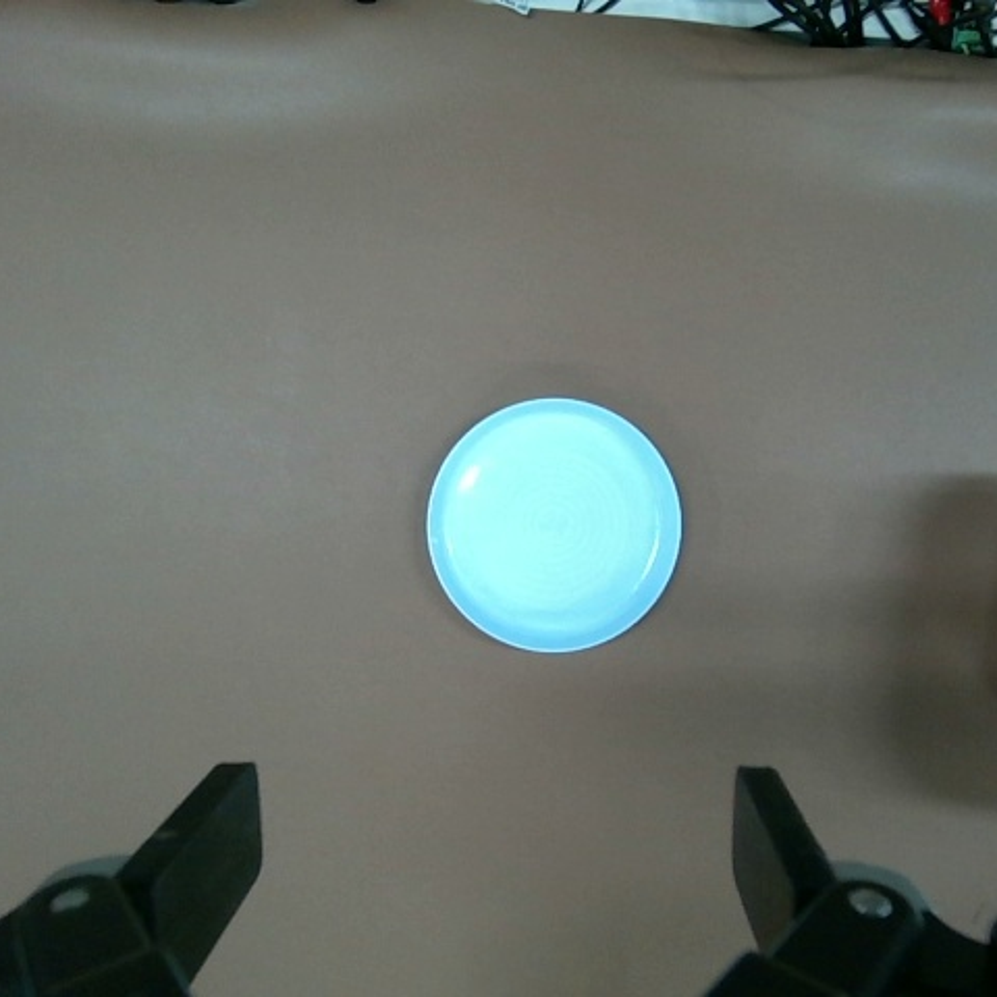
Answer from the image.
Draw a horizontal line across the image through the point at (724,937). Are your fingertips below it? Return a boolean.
false

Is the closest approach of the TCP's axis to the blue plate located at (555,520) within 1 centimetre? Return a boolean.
false

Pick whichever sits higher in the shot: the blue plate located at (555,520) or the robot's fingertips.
the blue plate located at (555,520)

